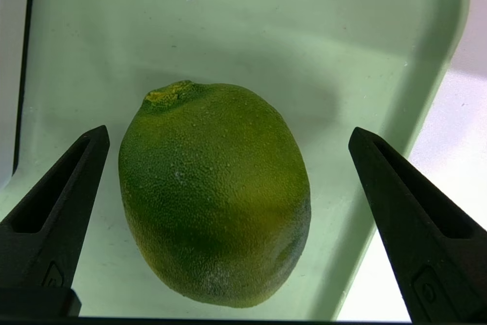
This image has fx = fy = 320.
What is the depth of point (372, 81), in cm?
13.7
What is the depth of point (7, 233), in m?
0.07
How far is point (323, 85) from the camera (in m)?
0.14
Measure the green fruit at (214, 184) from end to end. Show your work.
Real span ~ 6.5 cm
Opposite edges: (204, 301), (224, 84)
Span in the image = sqrt((224 - 204)**2 + (301 - 84)**2) = 218 px
